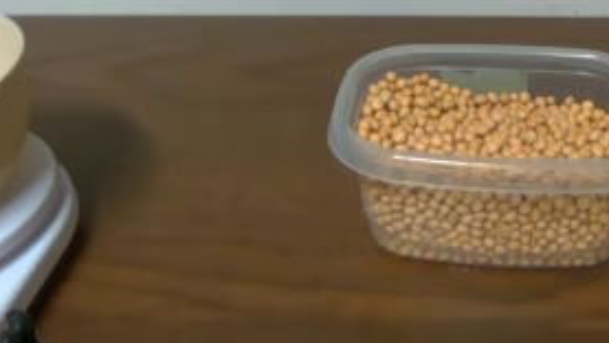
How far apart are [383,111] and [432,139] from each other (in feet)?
0.109

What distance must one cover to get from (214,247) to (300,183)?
67 millimetres

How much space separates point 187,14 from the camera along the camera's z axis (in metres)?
0.633

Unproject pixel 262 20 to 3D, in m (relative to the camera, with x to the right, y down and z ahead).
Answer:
(-0.034, -0.130, 0.615)

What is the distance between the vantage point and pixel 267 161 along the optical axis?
1.442ft

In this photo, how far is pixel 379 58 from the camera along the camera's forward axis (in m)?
0.380

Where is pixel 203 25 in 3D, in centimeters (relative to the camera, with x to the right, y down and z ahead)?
(-8.4, -12.5, 61.5)

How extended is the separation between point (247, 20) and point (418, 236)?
0.339 meters

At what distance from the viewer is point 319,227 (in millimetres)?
383

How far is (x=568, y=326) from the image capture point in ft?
1.016

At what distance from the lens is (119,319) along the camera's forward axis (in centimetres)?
34.1

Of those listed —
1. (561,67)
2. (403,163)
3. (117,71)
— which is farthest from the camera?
(117,71)

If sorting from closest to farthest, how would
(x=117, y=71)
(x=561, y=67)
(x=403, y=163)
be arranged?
(x=403, y=163), (x=561, y=67), (x=117, y=71)

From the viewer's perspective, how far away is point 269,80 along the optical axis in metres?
0.526

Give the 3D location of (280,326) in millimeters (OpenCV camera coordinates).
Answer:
(-9, 69, 328)

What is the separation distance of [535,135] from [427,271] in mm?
86

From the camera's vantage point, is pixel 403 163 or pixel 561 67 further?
pixel 561 67

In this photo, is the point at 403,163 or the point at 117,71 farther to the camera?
the point at 117,71

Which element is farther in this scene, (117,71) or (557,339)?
(117,71)

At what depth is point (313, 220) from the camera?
38.9 centimetres

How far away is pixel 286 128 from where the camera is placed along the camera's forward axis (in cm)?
46.9

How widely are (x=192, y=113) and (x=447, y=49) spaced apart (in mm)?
191

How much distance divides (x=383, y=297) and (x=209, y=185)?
13.6 cm
